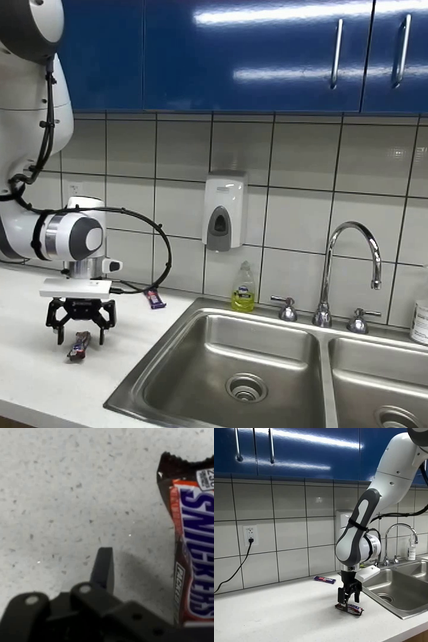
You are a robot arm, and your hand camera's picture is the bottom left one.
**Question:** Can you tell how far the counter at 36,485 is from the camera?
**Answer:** 6.8 inches

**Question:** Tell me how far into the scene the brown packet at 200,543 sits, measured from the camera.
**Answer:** 5.6 inches

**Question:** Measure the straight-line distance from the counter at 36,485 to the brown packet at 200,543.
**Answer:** 3.8 inches

